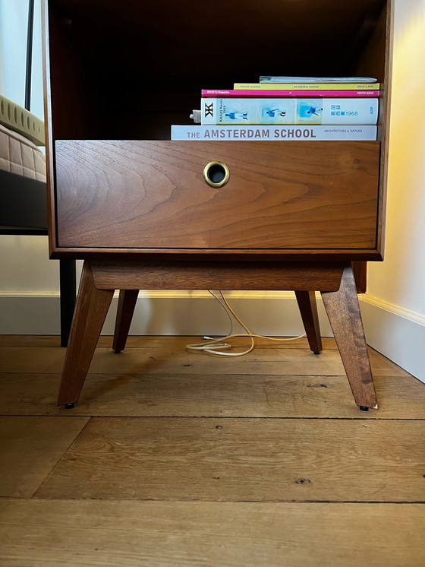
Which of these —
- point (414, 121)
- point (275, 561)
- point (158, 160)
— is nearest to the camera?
point (275, 561)

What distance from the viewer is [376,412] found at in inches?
24.6

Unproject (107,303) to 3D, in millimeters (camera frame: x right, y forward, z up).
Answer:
(-181, 656, -35)

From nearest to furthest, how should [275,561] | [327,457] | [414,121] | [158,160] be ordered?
[275,561], [327,457], [158,160], [414,121]

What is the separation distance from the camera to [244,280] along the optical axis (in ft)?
2.11

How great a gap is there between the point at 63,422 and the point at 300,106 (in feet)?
2.02

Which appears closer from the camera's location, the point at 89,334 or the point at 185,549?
the point at 185,549

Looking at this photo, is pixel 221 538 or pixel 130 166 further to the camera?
pixel 130 166

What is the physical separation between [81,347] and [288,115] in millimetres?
506

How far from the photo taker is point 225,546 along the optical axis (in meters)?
0.34

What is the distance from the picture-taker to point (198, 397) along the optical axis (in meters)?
0.69

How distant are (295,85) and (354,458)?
0.55 meters

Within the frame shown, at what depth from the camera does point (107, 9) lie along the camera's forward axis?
0.61 meters

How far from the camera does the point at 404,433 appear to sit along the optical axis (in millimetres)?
553

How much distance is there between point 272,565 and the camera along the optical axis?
324 millimetres

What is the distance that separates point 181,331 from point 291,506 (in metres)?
0.82

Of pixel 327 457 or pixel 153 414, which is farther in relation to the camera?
pixel 153 414

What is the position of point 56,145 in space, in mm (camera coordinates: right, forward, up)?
(-241, 588, 212)

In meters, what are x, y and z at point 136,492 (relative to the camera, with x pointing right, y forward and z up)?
(-0.08, 0.42, -0.23)

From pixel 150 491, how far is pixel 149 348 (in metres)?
0.63

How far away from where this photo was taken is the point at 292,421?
1.95 feet

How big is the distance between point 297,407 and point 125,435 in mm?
287

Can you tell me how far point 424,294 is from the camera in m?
0.80
